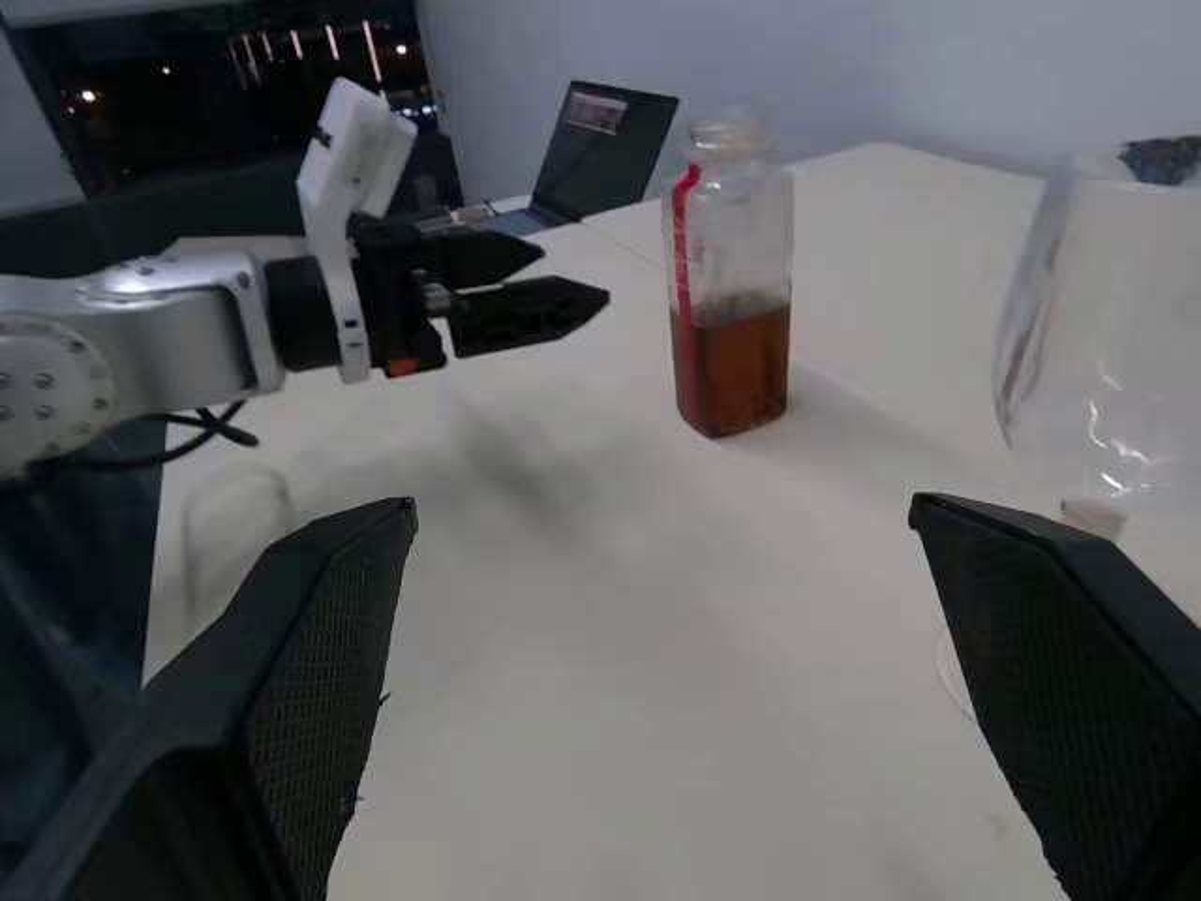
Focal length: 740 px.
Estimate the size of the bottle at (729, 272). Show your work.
Real size ≈ 15.4 cm
Opposite edges: (729, 111), (729, 434)
Size in pixels = 434 - 111 = 323 px
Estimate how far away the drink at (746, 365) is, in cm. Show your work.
Real size ≈ 5.6 cm
Opposite edges: (676, 371), (786, 362)
Size in pixels = √((786 - 676)² + (371 - 362)²) = 110 px
Depth = focal length · real size / size in pixels = 740 · 5.6 / 110 = 37.7 cm
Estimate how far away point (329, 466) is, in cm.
40.9
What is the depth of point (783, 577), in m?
0.30
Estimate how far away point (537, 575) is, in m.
0.32
